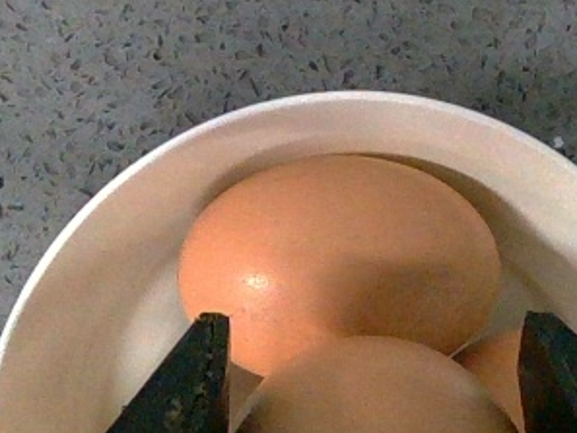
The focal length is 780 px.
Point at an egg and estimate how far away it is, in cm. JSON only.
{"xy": [335, 245], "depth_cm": 12.5}
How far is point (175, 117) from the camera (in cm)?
16.9
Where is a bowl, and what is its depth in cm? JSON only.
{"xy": [96, 317], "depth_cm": 13.4}
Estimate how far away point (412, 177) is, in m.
0.13
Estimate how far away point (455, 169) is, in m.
0.14
